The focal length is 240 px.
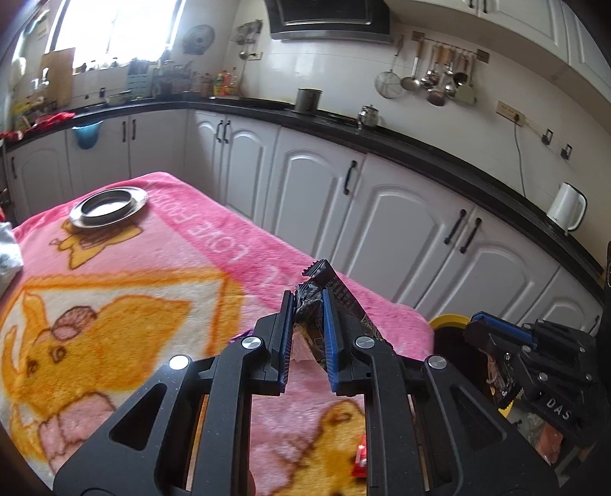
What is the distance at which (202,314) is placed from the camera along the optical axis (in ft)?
0.853

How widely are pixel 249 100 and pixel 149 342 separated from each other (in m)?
1.199

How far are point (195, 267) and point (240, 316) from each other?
0.361 ft

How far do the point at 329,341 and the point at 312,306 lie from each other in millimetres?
31

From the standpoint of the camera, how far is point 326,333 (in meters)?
0.089

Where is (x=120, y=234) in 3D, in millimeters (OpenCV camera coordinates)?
(-338, -16, 331)

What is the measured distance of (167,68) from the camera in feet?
4.025

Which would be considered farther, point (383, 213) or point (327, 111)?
point (327, 111)

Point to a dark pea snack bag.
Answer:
(336, 294)

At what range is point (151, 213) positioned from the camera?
40.8cm

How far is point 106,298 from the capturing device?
0.734ft

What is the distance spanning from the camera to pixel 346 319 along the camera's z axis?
0.097 metres

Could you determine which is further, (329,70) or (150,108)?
(329,70)

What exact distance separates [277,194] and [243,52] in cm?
149.5

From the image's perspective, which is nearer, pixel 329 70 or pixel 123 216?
pixel 123 216

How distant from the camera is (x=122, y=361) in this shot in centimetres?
17.1

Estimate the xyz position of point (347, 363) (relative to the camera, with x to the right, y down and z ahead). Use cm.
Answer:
(1.4, 4.2, 7.3)

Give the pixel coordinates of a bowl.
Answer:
(109, 206)

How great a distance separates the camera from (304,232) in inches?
39.83
